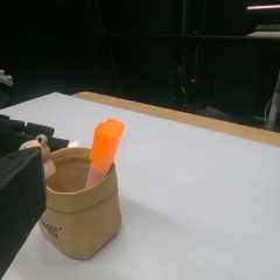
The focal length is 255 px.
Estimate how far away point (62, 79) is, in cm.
138.3
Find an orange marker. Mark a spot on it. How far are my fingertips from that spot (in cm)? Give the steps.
Where the fingertips would meet: at (155, 154), depth ≈ 11.2 cm
Orange marker: at (103, 152), depth ≈ 19.7 cm
Forward = object depth - fingertip depth = 19.7 - 11.2 = 8.5 cm
Right of the fingertips ≈ -3.4 cm
Down from the fingertips ≈ 0.3 cm
Total distance = √(forward² + right² + down²) = √(8.5² + (-3.4)² + 0.3²) = 9.2 cm
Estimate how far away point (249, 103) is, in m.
1.74
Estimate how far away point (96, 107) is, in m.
0.59
